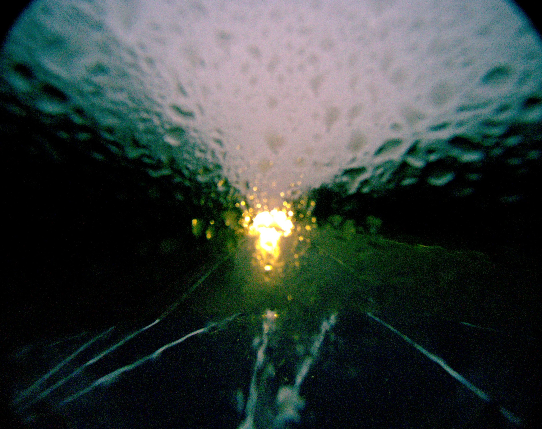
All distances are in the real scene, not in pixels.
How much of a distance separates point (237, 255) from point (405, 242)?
862 centimetres

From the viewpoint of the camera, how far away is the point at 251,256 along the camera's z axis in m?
7.74

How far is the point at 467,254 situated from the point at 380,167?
15273 millimetres

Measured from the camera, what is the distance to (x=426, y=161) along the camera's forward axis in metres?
14.1

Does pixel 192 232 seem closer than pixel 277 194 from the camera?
No

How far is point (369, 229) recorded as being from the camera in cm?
1703

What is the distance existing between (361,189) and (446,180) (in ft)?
44.1

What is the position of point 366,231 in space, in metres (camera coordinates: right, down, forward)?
(8.21, 1.32, 16.55)

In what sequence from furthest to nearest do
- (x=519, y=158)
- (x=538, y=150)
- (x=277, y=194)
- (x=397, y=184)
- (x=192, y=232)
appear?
(x=397, y=184) → (x=192, y=232) → (x=519, y=158) → (x=538, y=150) → (x=277, y=194)

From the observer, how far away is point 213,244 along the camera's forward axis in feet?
38.6

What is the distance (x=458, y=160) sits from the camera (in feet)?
36.6

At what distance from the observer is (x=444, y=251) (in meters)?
7.79

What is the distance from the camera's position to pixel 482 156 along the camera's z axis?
1102 centimetres

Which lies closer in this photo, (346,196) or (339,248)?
(339,248)

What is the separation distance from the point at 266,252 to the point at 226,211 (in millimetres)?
10127

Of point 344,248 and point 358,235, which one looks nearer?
point 344,248

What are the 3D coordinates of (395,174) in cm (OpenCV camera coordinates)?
(1070, -364, 1648)

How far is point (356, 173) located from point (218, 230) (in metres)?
22.0

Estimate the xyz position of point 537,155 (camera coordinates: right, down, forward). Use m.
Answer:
(11.20, -2.58, 8.02)

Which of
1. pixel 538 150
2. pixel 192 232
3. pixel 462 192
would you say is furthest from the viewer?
pixel 192 232

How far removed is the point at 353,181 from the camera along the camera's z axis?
93.2ft

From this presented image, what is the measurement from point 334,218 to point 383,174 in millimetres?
11889

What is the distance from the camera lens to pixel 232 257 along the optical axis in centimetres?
777
